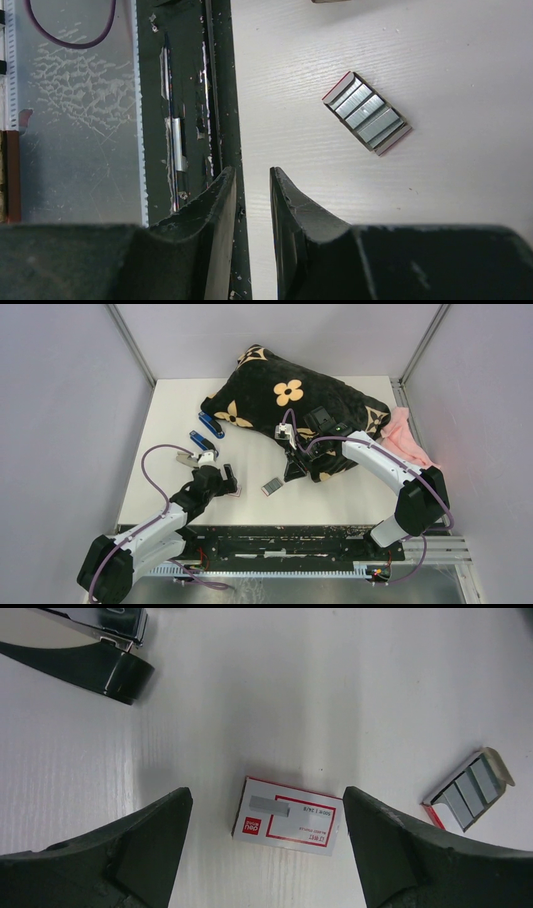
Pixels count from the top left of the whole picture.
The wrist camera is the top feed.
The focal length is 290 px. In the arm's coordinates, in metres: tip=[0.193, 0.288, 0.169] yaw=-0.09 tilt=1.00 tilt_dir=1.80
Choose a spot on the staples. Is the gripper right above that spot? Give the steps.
Staples: pixel (367, 113)
Spot straight below the gripper: (324, 161)
Gap right in the picture ≈ 0.043 m
Gap up in the picture ≈ 0.045 m
Picture right, in the arm's axes = (cos(yaw), sin(yaw)) = (cos(-0.09), sin(-0.09)) = (0.996, -0.090)
Picture up, in the arm's axes = (-sin(yaw), cos(yaw)) = (0.090, 0.996)
Move = gap right × picture right + gap up × picture up = 0.043 × (0.996, -0.090) + 0.045 × (0.090, 0.996) = (0.047, 0.041) m
New position = tip + move = (0.193, 0.288) + (0.047, 0.041) = (0.240, 0.329) m
Length of the move = √(0.047² + 0.041²) = 0.062 m
Lined up (within 0.02 m)? 0.062 ≥ 0.02, so no
